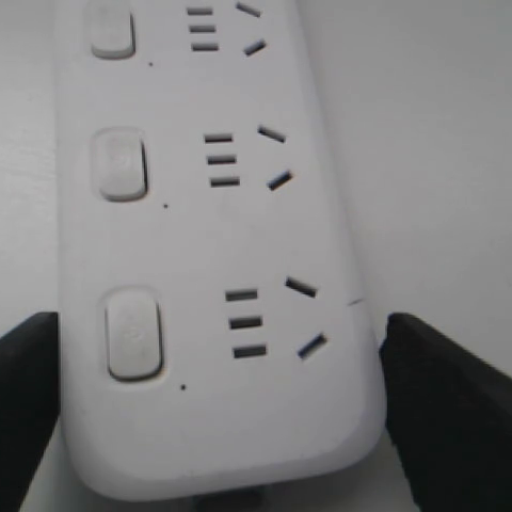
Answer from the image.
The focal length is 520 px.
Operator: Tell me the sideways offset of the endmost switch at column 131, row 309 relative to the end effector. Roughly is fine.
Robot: My estimate is 2 cm to the left.
